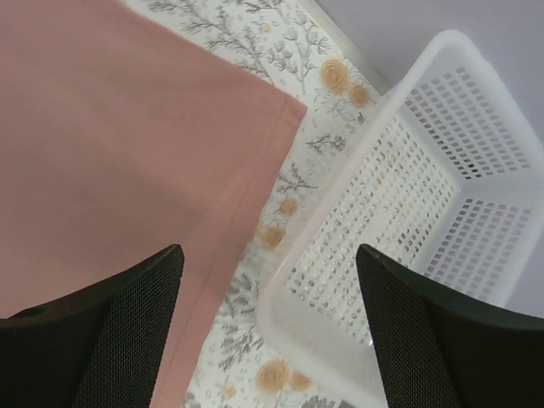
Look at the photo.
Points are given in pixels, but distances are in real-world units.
<question>Quick check: how far is the point at (35, 190) from the point at (329, 355)?</question>
<answer>about 301 millimetres</answer>
<question>Give me the range from the camera to the point at (229, 319).</question>
<answer>about 357 millimetres</answer>
<question>I want to know how far the point at (260, 246) is from the camera.</question>
<answer>about 365 millimetres</answer>
<question>I'd like to know which is nearer the camera: the point at (169, 263) or the point at (35, 190).</question>
<answer>the point at (169, 263)</answer>
<question>Looking at this photo, what's the depth of the point at (27, 26)?</question>
<answer>about 268 millimetres</answer>
<question>What's the camera depth reading for the point at (329, 355)?</question>
<answer>about 317 millimetres</answer>
<question>I'm checking: the point at (232, 344) further than 600 millimetres from the camera?</question>
<answer>no</answer>
